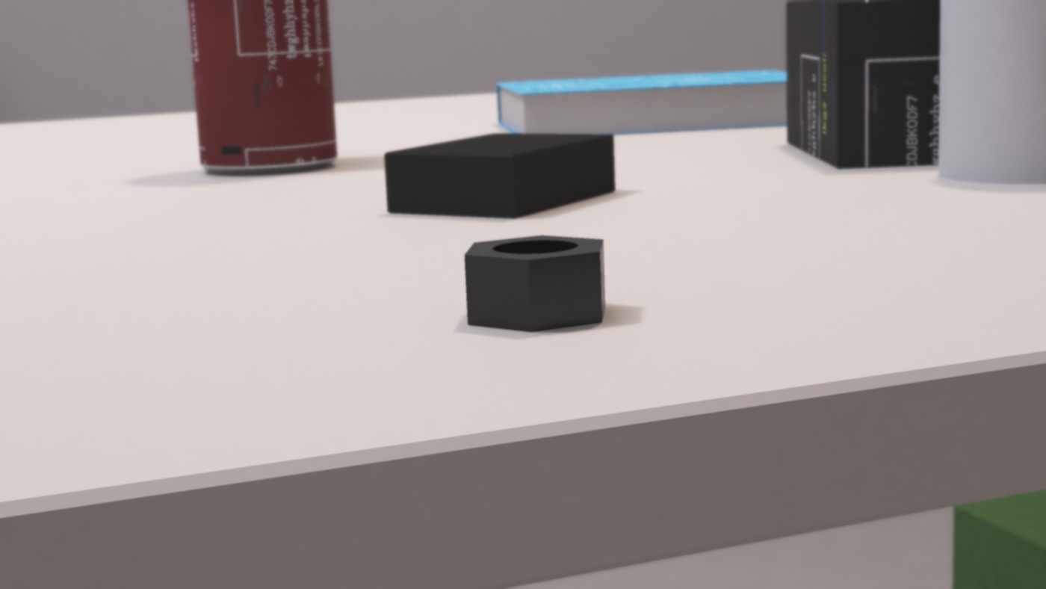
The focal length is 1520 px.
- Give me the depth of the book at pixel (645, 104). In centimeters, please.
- 84.9 centimeters
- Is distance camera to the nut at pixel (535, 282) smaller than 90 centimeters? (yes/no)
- Yes
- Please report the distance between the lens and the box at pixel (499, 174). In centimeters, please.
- 53.4 centimeters
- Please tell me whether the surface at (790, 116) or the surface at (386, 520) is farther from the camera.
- The surface at (790, 116)
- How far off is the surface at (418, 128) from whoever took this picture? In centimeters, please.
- 94.7 centimeters
